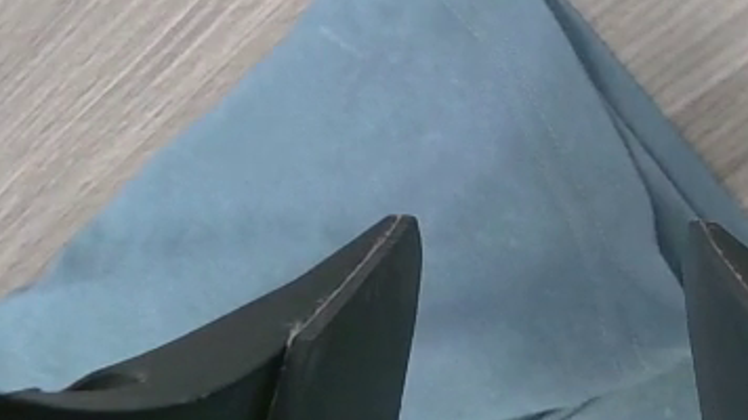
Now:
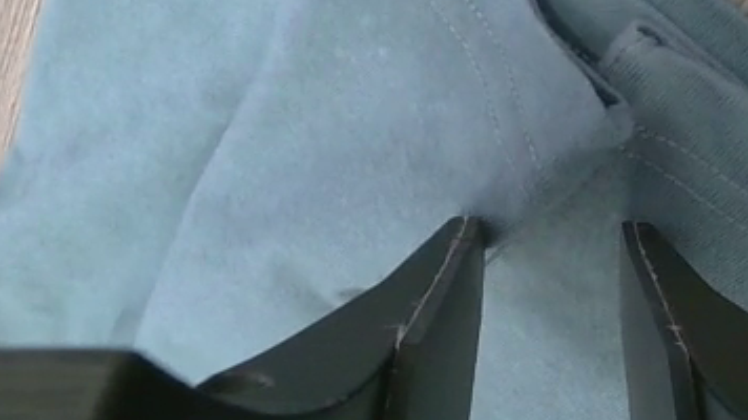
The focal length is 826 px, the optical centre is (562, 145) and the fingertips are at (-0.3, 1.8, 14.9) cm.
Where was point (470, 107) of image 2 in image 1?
[577, 299]
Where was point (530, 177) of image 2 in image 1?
[627, 360]
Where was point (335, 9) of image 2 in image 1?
[484, 201]
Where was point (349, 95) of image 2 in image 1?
[471, 266]
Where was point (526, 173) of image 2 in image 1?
[624, 355]
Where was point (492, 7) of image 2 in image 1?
[619, 237]
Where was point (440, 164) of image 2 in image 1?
[536, 333]
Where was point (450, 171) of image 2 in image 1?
[545, 339]
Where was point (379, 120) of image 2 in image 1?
[492, 295]
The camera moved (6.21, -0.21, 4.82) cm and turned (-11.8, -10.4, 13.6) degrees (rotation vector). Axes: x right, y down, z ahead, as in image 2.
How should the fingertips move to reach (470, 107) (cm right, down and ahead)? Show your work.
In image 1: (577, 299)
Lens distortion: small
With the camera's turn undone = (577, 299) rotated by (11.8, 10.4, -13.6) degrees = (743, 104)
Shift in x = 743 - 470 = 273 px
Pixels from centre = 743 - 562 = 181 px
Depth = (focal length × move right - pixels from centre × move ahead) / shift = (826 × 6.21 - 181 × 4.82) / 273 = (5129.46 - 872.42) / 273 = 4257.04 / 273 = 15.6 cm
Right of the camera = (x - centre x) × depth / focal length = (470 - 562) × 15.6 / 826 = -1.7 cm
Down from the camera = (y - centre y) × depth / focal length = (107 - 145) × 15.6 / 826 = -0.7 cm
From the fingertips = (right, down, depth) - fingertips = (-1.7, -0.7, 15.6) - (-0.3, 1.8, 14.9) = (-1.4, -2.5, 0.7) cm
Between the fingers? no
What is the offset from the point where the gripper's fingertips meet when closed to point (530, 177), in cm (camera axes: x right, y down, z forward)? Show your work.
In image 1: (627, 360)
Lens distortion: small
With the camera's turn undone = (627, 360) rotated by (11.8, 10.4, -13.6) degrees = (806, 152)
Shift in x = 806 - 530 = 276 px
Pixels from centre = 806 - 562 = 244 px
Depth = (focal length × move right - pixels from centre × move ahead) / shift = (826 × 6.21 - 244 × 4.82) / 276 = (5129.46 - 1176.08) / 276 = 3953.38 / 276 = 14.3 cm
Right of the camera = (x - centre x) × depth / focal length = (530 - 562) × 14.3 / 826 = -0.6 cm
Down from the camera = (y - centre y) × depth / focal length = (177 - 145) × 14.3 / 826 = 0.6 cm
From the fingertips = (right, down, depth) - fingertips = (-0.6, 0.6, 14.3) - (-0.3, 1.8, 14.9) = (-0.3, -1.2, -0.6) cm
Between the fingers? maybe
